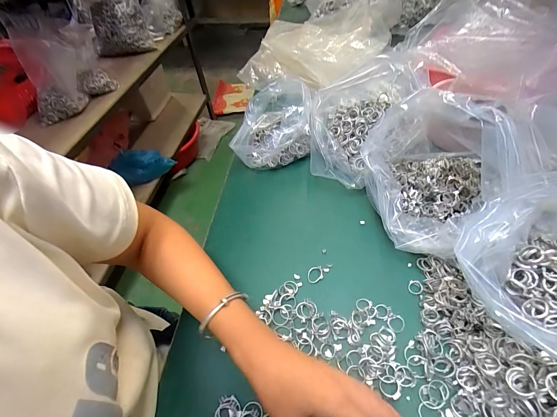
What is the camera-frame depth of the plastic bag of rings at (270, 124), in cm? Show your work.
Edge pixels: (276, 80), (276, 168)
Actual size parallel to the image plane ~ 16.2 cm
Size in pixels = 168 - 80 = 88 px
Focal length ~ 280 px
Depth = focal length * actual size / size in pixels = 280 * 16.2 / 88 = 51.5 cm
